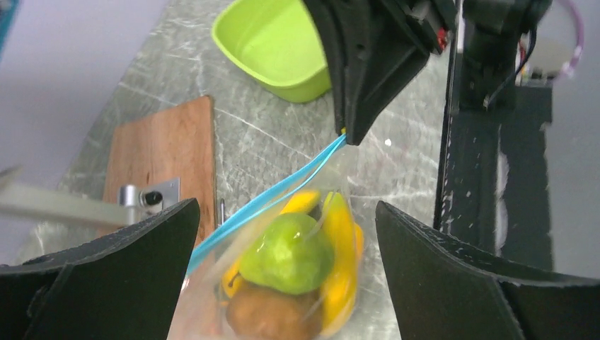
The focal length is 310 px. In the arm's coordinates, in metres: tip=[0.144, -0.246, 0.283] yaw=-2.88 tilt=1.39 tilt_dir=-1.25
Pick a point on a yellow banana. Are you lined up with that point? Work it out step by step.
Yellow banana: at (344, 263)
Where the gripper would land if lowered straight down: (342, 271)
Error right in the image ≈ 0.002 m
Error up in the image ≈ 0.008 m
Image right, in the arm's axes = (cos(yaw), sin(yaw)) = (cos(-2.88), sin(-2.88)) = (-0.966, -0.259)
Image up, in the arm's axes = (-sin(yaw), cos(yaw)) = (0.259, -0.966)
Move = error right × image right + error up × image up = 0.002 × (-0.966, -0.259) + 0.008 × (0.259, -0.966) = (0.000, -0.008) m
New position = tip + move = (0.144, -0.246) + (0.000, -0.008) = (0.144, -0.254) m
Length of the move = √(0.000² + (-0.008)²) = 0.008 m
Lined up (within 0.02 m)? 0.008 < 0.02, so yes
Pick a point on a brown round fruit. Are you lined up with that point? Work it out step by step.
Brown round fruit: at (265, 316)
Where the gripper would land if lowered straight down: (342, 271)
Error right in the image ≈ -0.065 m
Error up in the image ≈ -0.041 m
Image right, in the arm's axes = (cos(yaw), sin(yaw)) = (cos(-2.88), sin(-2.88)) = (-0.966, -0.259)
Image up, in the arm's axes = (-sin(yaw), cos(yaw)) = (0.259, -0.966)
Move = error right × image right + error up × image up = -0.065 × (-0.966, -0.259) + (-0.041) × (0.259, -0.966) = (0.052, 0.056) m
New position = tip + move = (0.144, -0.246) + (0.052, 0.056) = (0.196, -0.190) m
Length of the move = √(0.052² + 0.056²) = 0.076 m
Lined up (within 0.02 m)? 0.076 ≥ 0.02, so no
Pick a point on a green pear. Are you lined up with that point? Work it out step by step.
Green pear: at (286, 252)
Where the gripper would land if lowered straight down: (342, 271)
Error right in the image ≈ -0.037 m
Error up in the image ≈ 0.007 m
Image right, in the arm's axes = (cos(yaw), sin(yaw)) = (cos(-2.88), sin(-2.88)) = (-0.966, -0.259)
Image up, in the arm's axes = (-sin(yaw), cos(yaw)) = (0.259, -0.966)
Move = error right × image right + error up × image up = -0.037 × (-0.966, -0.259) + 0.007 × (0.259, -0.966) = (0.038, 0.003) m
New position = tip + move = (0.144, -0.246) + (0.038, 0.003) = (0.182, -0.243) m
Length of the move = √(0.038² + 0.003²) = 0.038 m
Lined up (within 0.02 m)? 0.038 ≥ 0.02, so no
